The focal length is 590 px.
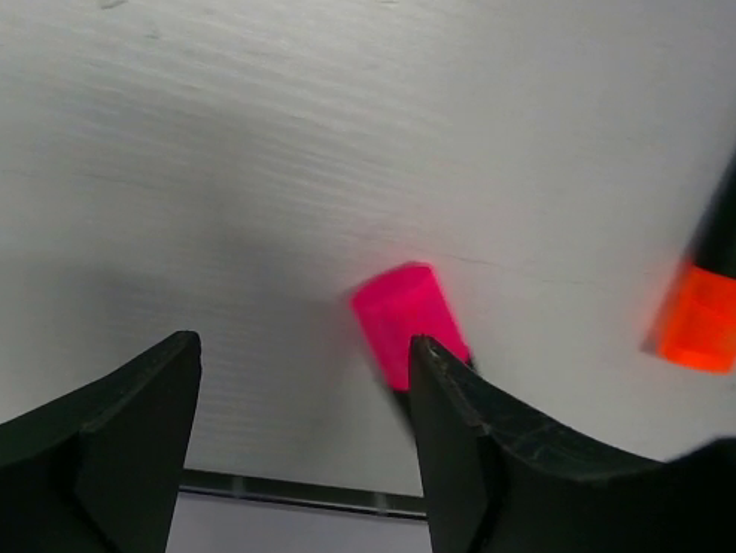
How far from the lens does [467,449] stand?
0.280ft

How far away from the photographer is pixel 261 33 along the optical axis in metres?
0.14

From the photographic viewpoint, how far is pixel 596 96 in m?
0.17

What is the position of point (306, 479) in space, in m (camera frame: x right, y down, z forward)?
(-0.022, 0.072, 0.205)

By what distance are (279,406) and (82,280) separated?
0.07 metres

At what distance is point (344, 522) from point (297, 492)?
23mm

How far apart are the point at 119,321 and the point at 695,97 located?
0.18 metres

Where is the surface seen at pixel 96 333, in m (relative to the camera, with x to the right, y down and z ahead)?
(-0.081, 0.017, 0.168)

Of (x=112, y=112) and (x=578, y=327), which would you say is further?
(x=578, y=327)

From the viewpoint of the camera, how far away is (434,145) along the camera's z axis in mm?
164

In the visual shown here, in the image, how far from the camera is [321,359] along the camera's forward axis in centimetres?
18.6

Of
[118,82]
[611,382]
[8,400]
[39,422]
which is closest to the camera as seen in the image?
[39,422]

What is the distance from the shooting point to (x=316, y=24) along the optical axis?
0.15 m

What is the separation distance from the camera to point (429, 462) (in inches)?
4.48

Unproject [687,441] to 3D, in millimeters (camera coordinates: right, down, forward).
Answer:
(122, 63, 231)

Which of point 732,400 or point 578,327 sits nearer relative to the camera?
point 578,327

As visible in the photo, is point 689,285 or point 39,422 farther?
point 689,285

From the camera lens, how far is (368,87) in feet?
0.51

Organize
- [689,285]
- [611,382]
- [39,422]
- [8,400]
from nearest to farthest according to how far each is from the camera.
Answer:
[39,422]
[8,400]
[689,285]
[611,382]

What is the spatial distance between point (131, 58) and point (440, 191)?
8.9cm

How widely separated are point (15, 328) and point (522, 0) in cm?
16.7

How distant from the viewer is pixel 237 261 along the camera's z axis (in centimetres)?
16.7

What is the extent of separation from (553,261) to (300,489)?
0.381 feet
